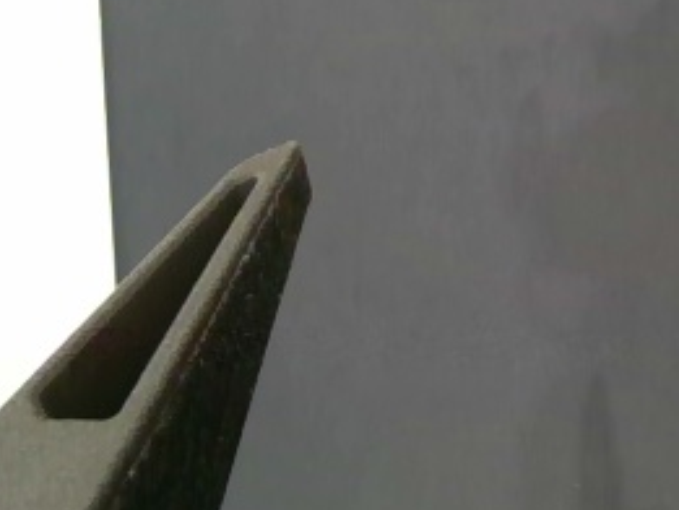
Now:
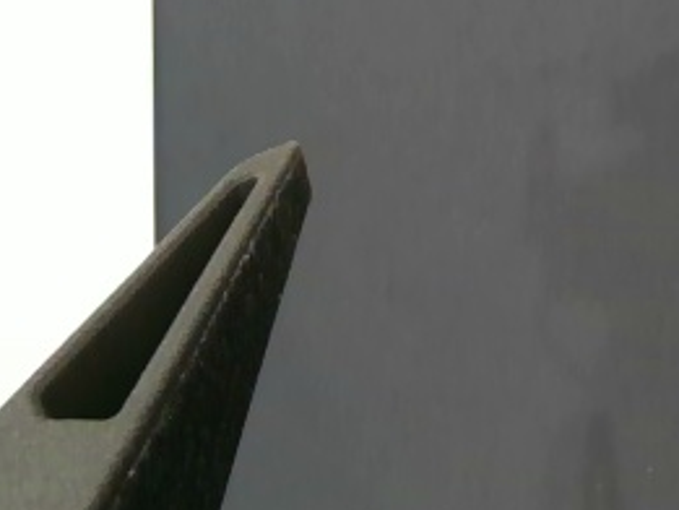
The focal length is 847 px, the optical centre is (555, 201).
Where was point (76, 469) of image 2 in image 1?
on the gripper
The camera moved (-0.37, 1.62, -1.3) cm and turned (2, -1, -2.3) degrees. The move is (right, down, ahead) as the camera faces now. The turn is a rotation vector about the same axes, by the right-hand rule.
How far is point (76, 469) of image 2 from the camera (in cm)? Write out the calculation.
In image 1: it moves with the camera, so can't triangulate
Depth ≈ 7.1 cm
